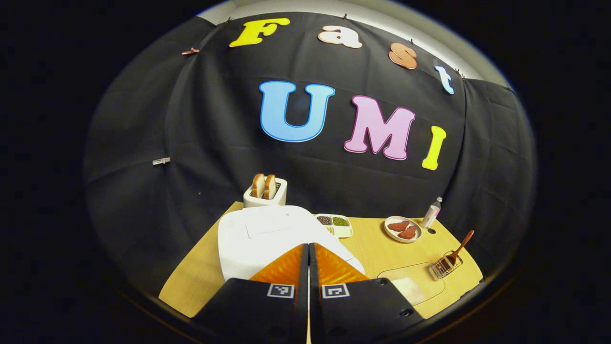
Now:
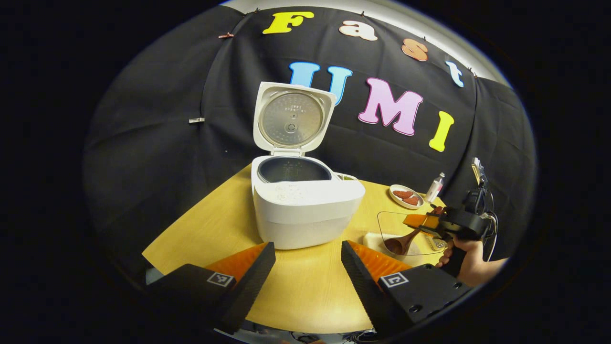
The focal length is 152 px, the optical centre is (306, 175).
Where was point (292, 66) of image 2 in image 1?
[262, 87]
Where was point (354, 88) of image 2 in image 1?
[337, 110]
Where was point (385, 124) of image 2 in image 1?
[375, 151]
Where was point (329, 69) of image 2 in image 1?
[307, 88]
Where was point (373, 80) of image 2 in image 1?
[360, 98]
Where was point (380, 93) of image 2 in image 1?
[368, 114]
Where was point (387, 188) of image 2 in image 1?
[381, 222]
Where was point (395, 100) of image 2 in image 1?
[385, 121]
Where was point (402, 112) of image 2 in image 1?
[393, 134]
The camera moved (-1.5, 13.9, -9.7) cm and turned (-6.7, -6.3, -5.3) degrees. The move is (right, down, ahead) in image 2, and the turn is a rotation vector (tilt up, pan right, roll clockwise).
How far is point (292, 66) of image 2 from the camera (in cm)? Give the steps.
In image 1: (262, 87)
Lens distortion: too large to triangulate
Depth ≈ 60.3 cm
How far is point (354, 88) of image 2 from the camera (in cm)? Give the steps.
In image 1: (337, 110)
Lens distortion: too large to triangulate
Depth ≈ 63.2 cm
